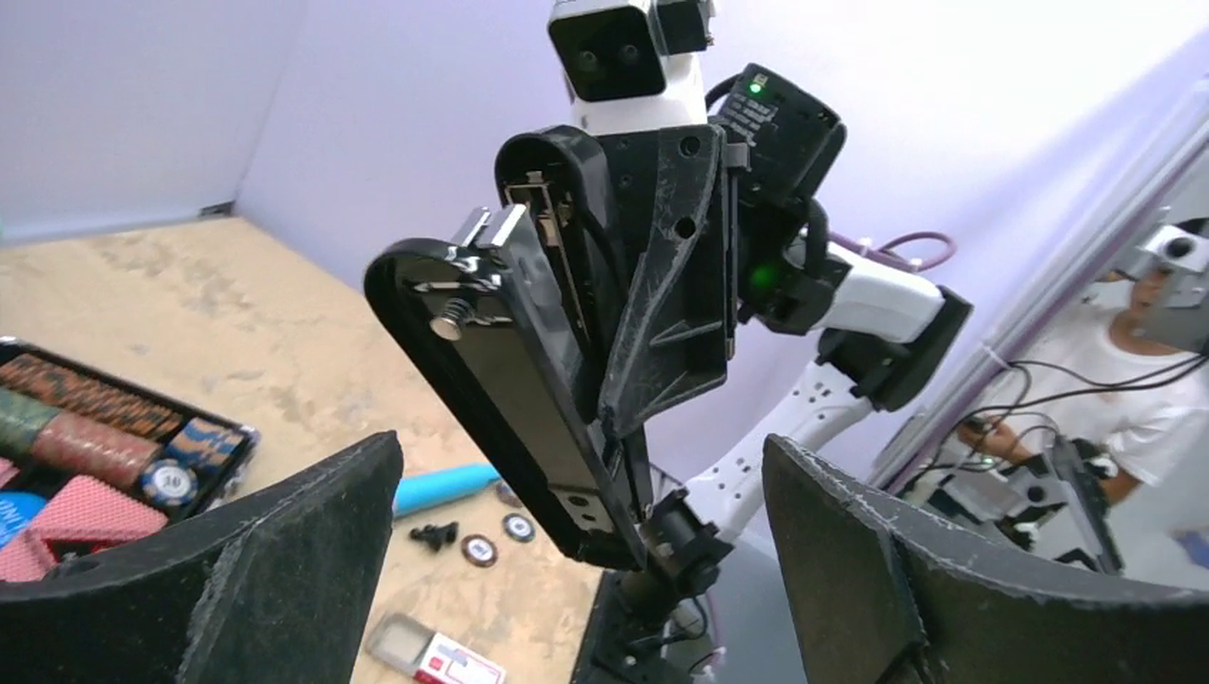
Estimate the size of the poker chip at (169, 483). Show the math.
True size ~ 3.8 cm
Edges: (169, 459), (169, 506)
Size in pixels = 506 - 459 = 47 px
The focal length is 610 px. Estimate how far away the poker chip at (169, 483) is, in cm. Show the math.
Distance from the camera = focal length * true size / size in pixels = 610 * 3.8 / 47 = 49.3 cm
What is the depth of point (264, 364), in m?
0.678
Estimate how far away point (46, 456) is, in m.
0.433
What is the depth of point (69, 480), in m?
0.423
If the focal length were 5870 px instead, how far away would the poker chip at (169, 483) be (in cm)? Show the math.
Distance from the camera = focal length * true size / size in pixels = 5870 * 3.8 / 47 = 474.6 cm
